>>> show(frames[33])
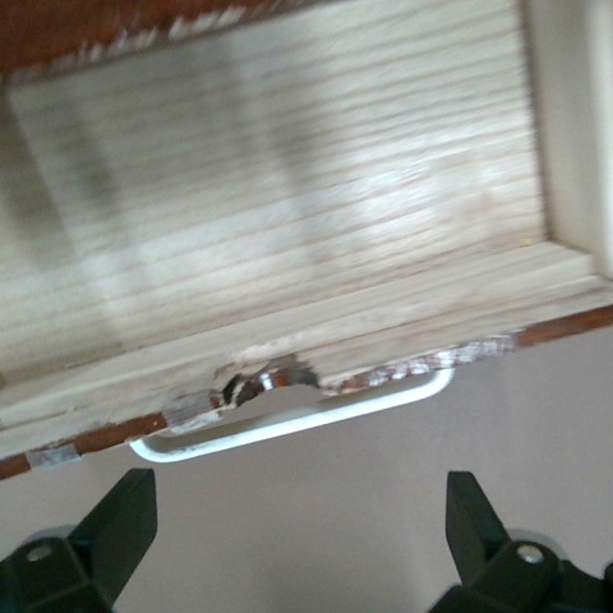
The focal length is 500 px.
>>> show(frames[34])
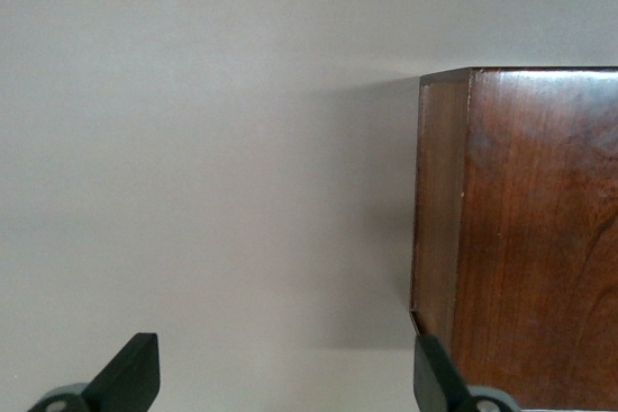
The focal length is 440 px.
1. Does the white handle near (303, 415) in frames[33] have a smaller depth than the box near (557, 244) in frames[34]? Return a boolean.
true
